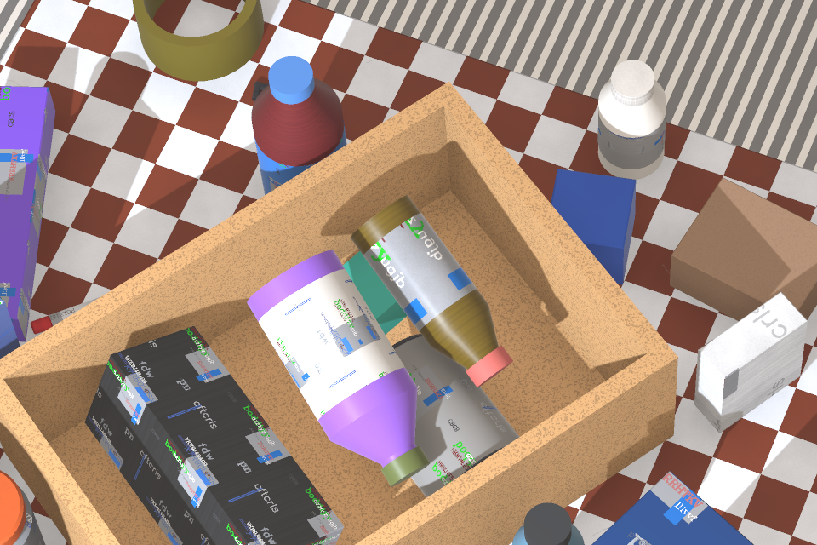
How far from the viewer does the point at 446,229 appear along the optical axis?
2.25m

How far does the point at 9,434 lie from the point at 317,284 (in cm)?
22.9

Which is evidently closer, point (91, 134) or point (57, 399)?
point (57, 399)

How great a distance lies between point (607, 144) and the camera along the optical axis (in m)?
2.24

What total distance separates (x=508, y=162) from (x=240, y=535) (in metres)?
0.31

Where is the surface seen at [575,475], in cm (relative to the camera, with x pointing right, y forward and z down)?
(11.1, 211.6, 13.5)

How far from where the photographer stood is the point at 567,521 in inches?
78.88

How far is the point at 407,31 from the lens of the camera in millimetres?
3089

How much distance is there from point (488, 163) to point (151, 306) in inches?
9.73

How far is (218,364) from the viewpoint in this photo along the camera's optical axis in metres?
2.13

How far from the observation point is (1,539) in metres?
2.02

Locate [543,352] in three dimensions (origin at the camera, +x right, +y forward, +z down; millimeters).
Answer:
(93, 2202, 56)

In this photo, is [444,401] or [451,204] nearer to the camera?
[444,401]

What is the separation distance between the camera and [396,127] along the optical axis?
215.7 cm

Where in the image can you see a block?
[598, 215]

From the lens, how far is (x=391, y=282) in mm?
2114

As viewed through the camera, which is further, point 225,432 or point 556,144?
point 556,144

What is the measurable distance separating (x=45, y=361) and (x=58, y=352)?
0.40 inches
